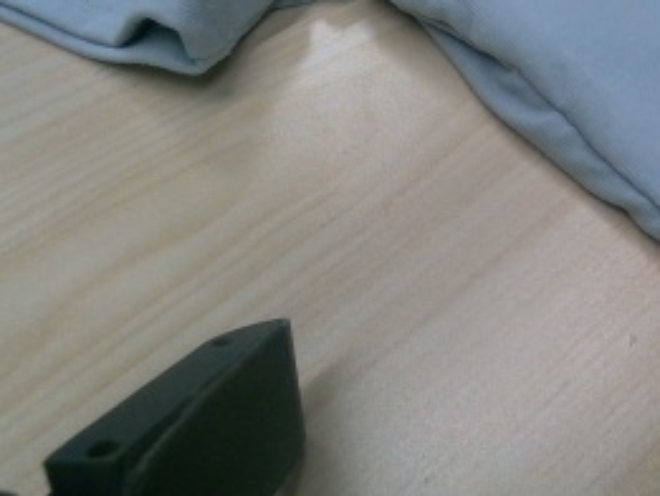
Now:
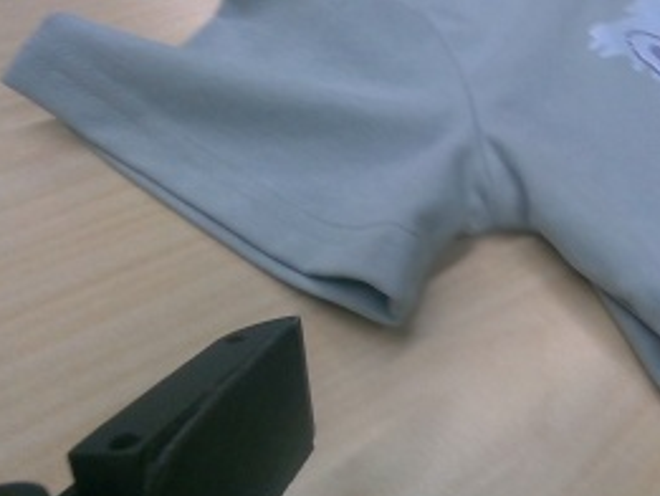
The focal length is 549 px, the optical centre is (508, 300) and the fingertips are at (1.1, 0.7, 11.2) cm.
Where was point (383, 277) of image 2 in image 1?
[164, 8]
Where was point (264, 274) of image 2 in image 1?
[78, 58]
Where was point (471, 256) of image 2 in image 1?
[302, 20]
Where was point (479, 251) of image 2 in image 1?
[309, 16]
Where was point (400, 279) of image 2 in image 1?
[186, 9]
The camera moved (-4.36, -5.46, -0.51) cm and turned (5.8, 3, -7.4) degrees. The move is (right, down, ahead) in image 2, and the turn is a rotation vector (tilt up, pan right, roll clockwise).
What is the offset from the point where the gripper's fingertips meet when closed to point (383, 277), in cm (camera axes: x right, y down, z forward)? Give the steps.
Same point in image 1: (164, 8)
Lens distortion: small
With the camera's turn undone = (164, 8) rotated by (-5.8, -3, 7.4) degrees = (179, 26)
Disparity in y = 26 - 277 = -251 px
Pixels from centre = 26 - 300 = -274 px
Depth = (focal length * move down - pixels from centre * move ahead) / disparity = (549 * (-5.46) - (-274) * (-0.51)) / (-251) = (-2997.54 - 139.74) / (-251) = -3137.28 / (-251) = 12.5 cm
Right of the camera = (x - centre x) * depth / focal length = (383 - 508) * 12.5 / 549 = -2.8 cm
Down from the camera = (y - centre y) * depth / focal length = (277 - 300) * 12.5 / 549 = -0.5 cm
Offset = (right, down, depth) - fingertips = (-2.8, -0.5, 12.5) - (1.1, 0.7, 11.2) = (-3.9, -1.2, 1.3) cm
Would the fingertips close on that exact spot? no
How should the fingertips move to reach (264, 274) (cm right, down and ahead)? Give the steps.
Same point in image 1: (78, 58)
Lens distortion: small
With the camera's turn undone = (78, 58) rotated by (-5.8, -3, 7.4) degrees = (82, 59)
Disparity in y = 59 - 274 = -215 px
Pixels from centre = 59 - 300 = -241 px
Depth = (focal length * move down - pixels from centre * move ahead) / disparity = (549 * (-5.46) - (-241) * (-0.51)) / (-215) = (-2997.54 - 122.91) / (-215) = -3120.45 / (-215) = 14.5 cm
Right of the camera = (x - centre x) * depth / focal length = (264 - 508) * 14.5 / 549 = -6.4 cm
Down from the camera = (y - centre y) * depth / focal length = (274 - 300) * 14.5 / 549 = -0.7 cm
Offset = (right, down, depth) - fingertips = (-6.4, -0.7, 14.5) - (1.1, 0.7, 11.2) = (-7.5, -1.4, 3.3) cm
Would the fingertips close on that exact spot? no
